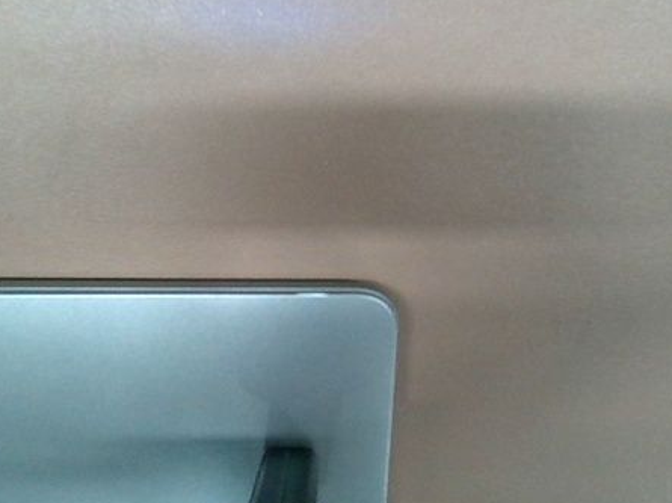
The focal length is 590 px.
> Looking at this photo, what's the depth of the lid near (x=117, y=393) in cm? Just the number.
15.2
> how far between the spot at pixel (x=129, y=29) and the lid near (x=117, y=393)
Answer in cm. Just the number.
9.0
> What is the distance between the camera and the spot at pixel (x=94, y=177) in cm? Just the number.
14.1
